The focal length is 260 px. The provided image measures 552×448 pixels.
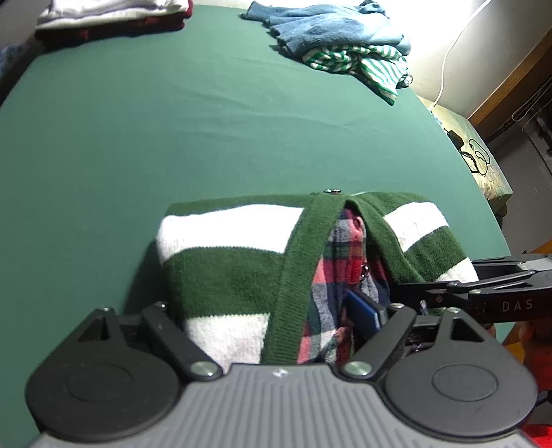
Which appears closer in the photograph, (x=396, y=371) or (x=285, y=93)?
(x=396, y=371)

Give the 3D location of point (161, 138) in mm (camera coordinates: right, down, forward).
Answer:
(-100, -75, 205)

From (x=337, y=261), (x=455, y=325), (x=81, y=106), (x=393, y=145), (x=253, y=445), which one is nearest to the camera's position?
(x=253, y=445)

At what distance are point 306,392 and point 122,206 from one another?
0.565ft

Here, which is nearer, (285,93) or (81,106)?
(81,106)

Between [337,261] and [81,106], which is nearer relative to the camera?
[337,261]

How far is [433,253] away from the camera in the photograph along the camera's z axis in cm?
17.2

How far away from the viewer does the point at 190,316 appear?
0.343 feet

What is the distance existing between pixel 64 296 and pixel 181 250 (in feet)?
0.320

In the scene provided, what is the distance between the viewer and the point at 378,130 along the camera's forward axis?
0.334 meters

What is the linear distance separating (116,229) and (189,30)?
0.356 m

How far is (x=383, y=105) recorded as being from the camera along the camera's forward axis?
1.277ft

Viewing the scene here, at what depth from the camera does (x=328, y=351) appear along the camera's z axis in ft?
0.387

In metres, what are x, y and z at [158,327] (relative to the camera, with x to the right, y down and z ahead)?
(-0.040, 0.035, 0.078)

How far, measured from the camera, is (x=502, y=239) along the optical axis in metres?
0.354

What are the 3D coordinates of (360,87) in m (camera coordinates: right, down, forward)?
(0.144, -0.237, 0.393)

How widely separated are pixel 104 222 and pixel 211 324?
0.115 meters

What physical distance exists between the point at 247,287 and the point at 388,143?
30.2cm

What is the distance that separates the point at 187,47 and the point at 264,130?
19.6 centimetres

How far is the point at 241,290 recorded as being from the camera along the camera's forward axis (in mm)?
114

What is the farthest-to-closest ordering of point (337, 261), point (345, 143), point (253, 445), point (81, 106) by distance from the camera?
point (345, 143)
point (81, 106)
point (337, 261)
point (253, 445)

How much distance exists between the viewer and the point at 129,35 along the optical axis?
0.269 meters

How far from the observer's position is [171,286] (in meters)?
0.112
